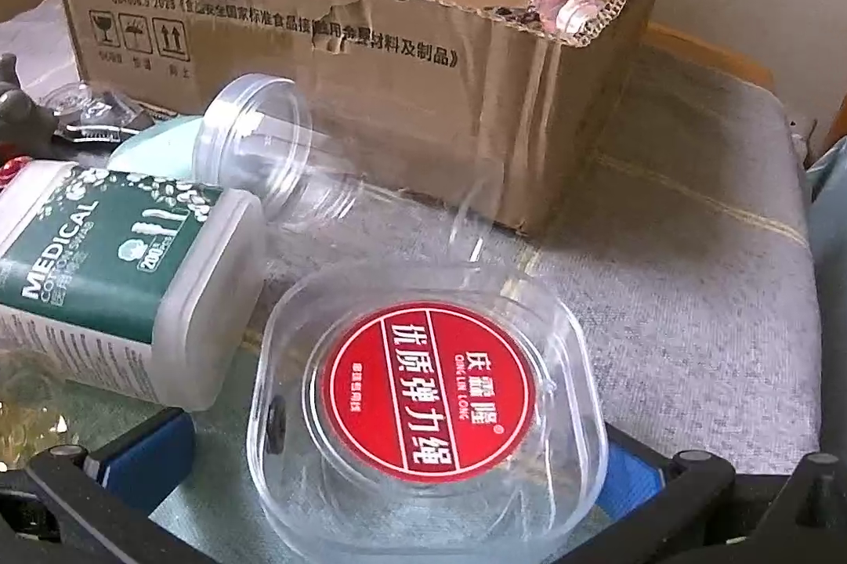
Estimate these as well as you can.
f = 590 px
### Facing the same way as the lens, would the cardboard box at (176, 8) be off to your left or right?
left

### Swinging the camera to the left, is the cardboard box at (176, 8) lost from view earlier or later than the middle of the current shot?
later

